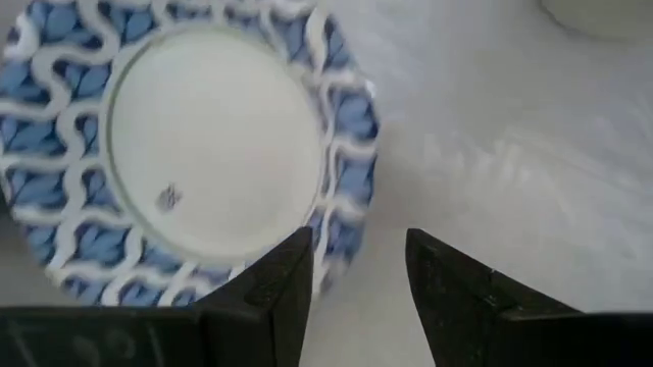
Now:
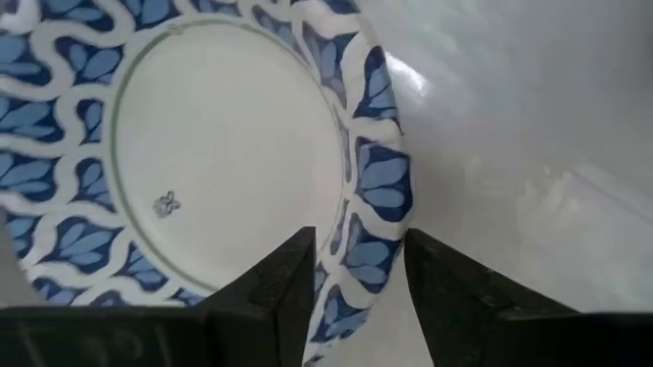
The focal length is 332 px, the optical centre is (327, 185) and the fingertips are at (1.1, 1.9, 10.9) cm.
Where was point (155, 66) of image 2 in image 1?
[142, 77]
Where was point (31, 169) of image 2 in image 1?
[42, 183]
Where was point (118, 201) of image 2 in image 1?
[123, 202]
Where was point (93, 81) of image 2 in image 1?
[87, 97]
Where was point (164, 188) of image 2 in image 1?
[165, 182]
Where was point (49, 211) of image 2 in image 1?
[65, 218]
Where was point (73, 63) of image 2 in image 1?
[69, 83]
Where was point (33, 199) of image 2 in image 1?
[49, 208]
